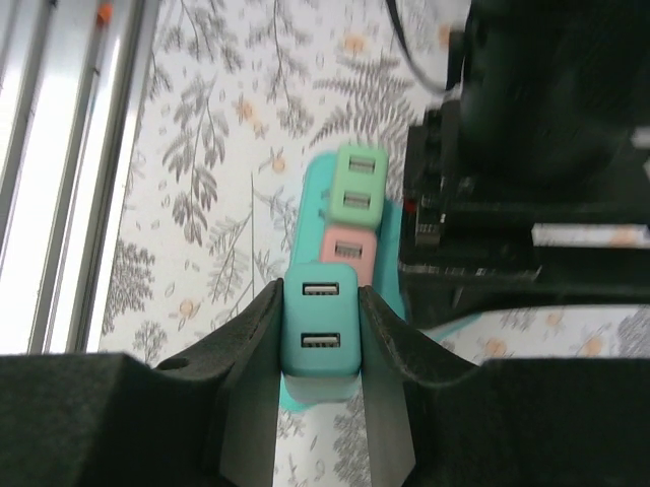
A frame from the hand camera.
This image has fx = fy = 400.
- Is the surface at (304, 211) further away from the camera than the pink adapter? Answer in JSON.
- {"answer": true}
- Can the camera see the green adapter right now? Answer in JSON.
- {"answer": true}
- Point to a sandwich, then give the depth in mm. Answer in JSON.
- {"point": null, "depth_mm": null}
